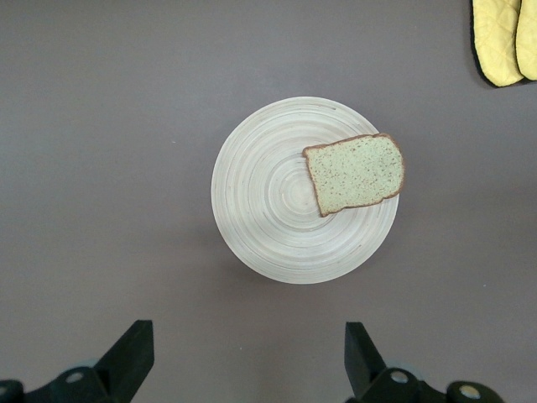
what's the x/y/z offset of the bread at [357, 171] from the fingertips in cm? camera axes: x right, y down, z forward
(14.2, -11.4, 33.4)
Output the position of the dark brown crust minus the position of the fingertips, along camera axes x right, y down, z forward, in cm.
(17.0, -16.6, 31.3)
